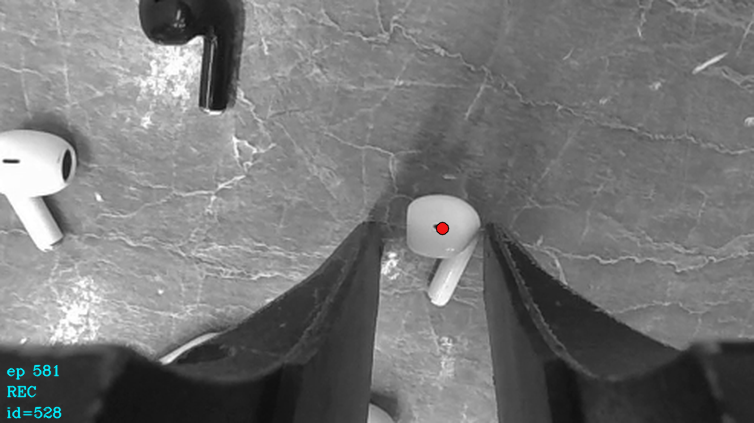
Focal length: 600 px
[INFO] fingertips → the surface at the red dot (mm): 5
